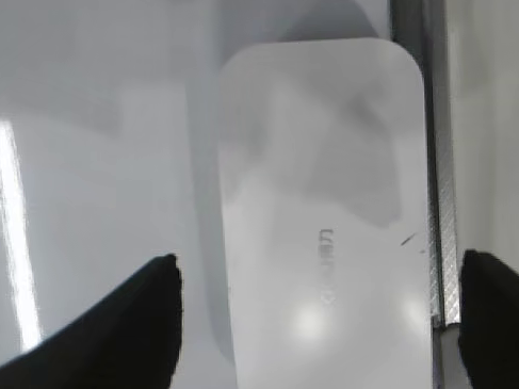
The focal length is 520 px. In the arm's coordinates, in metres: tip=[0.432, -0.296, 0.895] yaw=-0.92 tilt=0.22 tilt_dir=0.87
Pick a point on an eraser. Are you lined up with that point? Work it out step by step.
Eraser: at (321, 250)
Spot straight below the gripper: (321, 242)
Offset right in the image ≈ 0.000 m
Offset up in the image ≈ -0.003 m
Image right, in the arm's axes = (cos(yaw), sin(yaw)) = (cos(-0.92), sin(-0.92)) = (0.606, -0.796)
Image up, in the arm's axes = (-sin(yaw), cos(yaw)) = (0.796, 0.606)
Move = offset right * image right + offset up * image up = 0.000 * (0.606, -0.796) + (-0.003) * (0.796, 0.606) = (-0.002, -0.002) m
Goal = tip + move = (0.432, -0.296) + (-0.002, -0.002) = (0.430, -0.298) m
Distance to move = sqrt((-0.002)^2 + (-0.002)^2) = 0.003 m
Lined up (within 0.02 m)? 0.003 < 0.02, so yes
